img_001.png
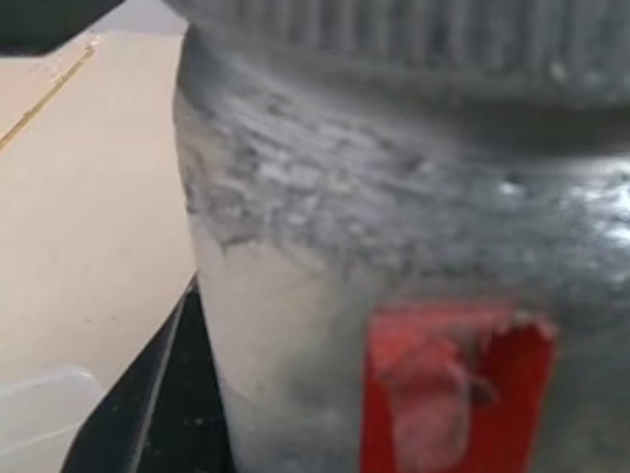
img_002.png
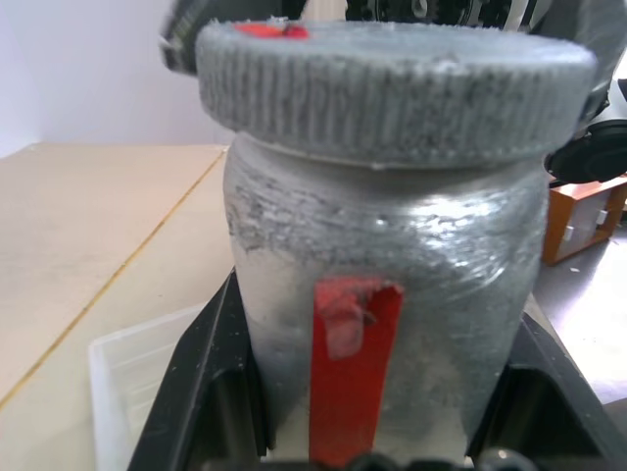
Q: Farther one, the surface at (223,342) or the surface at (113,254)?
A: surface at (113,254)
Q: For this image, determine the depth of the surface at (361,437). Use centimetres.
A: 6.0
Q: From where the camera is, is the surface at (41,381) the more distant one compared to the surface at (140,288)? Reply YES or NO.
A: NO
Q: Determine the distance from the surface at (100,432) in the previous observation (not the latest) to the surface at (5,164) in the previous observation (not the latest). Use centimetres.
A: 44.9
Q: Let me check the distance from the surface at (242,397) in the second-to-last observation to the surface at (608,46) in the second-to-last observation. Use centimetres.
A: 3.5
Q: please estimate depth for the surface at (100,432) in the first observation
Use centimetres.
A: 6.6
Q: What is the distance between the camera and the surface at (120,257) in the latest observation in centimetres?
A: 39.5
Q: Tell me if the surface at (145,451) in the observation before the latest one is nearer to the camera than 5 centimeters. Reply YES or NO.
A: NO
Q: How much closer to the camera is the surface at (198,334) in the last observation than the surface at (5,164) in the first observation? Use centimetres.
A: 41.5
